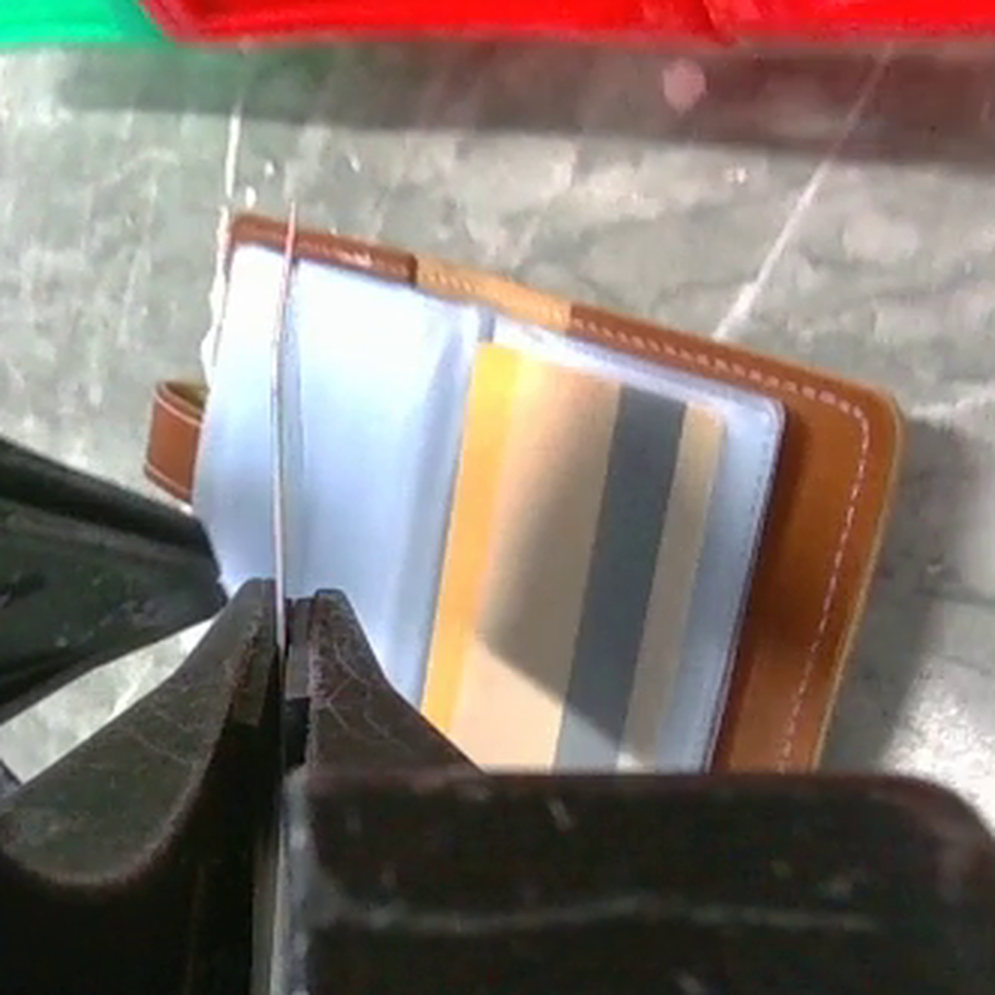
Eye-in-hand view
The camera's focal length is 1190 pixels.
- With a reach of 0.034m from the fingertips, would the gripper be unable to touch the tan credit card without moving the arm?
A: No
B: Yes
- B
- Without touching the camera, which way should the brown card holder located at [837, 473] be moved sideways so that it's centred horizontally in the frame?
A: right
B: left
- B
